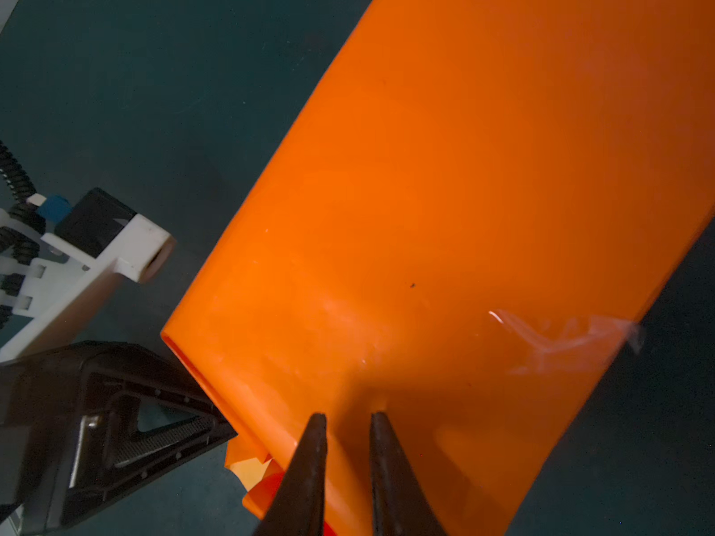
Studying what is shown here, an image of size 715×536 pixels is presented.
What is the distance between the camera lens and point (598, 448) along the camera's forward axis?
0.16m

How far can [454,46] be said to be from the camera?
11.7 cm

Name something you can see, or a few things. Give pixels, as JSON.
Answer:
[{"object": "clear tape strip", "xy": [563, 338]}]

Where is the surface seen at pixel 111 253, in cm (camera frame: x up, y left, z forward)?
(0.6, 12.0, 13.7)

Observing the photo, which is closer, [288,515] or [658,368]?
[288,515]

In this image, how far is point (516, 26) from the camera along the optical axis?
0.372 feet

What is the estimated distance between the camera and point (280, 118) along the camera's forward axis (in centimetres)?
22.8

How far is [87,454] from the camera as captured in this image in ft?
0.41

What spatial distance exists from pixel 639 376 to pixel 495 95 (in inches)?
5.77

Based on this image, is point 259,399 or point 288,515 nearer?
point 288,515

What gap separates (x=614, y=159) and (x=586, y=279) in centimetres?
3.8

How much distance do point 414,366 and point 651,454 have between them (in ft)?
0.44

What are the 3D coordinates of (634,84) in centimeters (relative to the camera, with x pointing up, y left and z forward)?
(5.6, -9.0, 10.5)

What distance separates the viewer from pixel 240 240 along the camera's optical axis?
12.4 cm

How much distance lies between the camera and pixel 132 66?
27.8 cm

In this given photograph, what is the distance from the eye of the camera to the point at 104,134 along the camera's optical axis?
0.27 meters

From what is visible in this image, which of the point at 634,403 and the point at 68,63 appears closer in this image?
the point at 634,403

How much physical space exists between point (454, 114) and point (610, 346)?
8.9 centimetres
